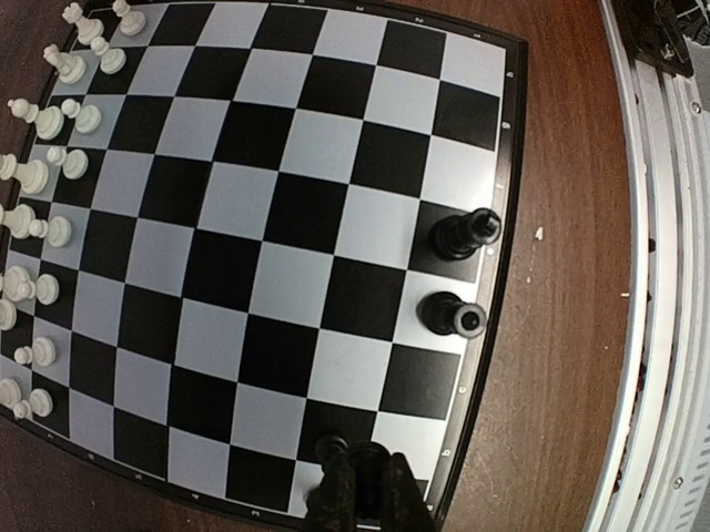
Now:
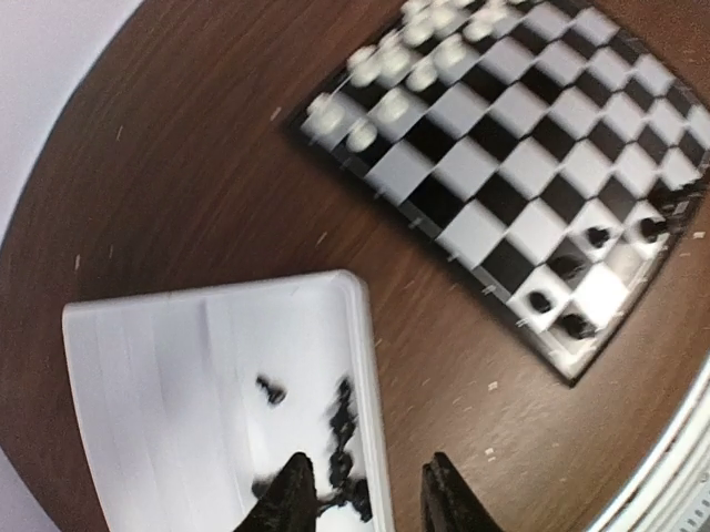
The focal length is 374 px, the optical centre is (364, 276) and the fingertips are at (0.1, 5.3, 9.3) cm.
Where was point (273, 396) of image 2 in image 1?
out of view
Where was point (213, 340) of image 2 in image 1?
out of view
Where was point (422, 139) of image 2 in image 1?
[89, 362]
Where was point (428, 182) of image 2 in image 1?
[121, 418]
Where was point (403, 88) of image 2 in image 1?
[40, 306]
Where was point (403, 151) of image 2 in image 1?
[81, 392]
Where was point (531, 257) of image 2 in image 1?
[281, 451]
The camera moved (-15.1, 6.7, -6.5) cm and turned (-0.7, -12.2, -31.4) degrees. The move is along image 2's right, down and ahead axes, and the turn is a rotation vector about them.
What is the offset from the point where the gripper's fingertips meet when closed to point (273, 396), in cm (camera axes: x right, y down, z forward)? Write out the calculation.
Same point in image 1: out of view, so can't triangulate
Depth by eye: about 26.1 cm
Right of the camera: about -6.7 cm
Down from the camera: about 8.8 cm
Offset = (right, down, depth) - fingertips = (-6.7, 8.8, 26.1) - (0.1, 5.3, 9.3) = (-6.8, 3.5, 16.8) cm
Would closing now pinch that exact spot? no
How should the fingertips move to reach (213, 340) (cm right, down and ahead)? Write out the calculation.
Same point in image 1: out of view, so can't triangulate
Depth by eye: about 27.3 cm
Right of the camera: about -11.8 cm
Down from the camera: about 5.0 cm
Offset = (right, down, depth) - fingertips = (-11.8, 5.0, 27.3) - (0.1, 5.3, 9.3) = (-11.9, -0.3, 18.0) cm
Would closing now pinch that exact spot? no
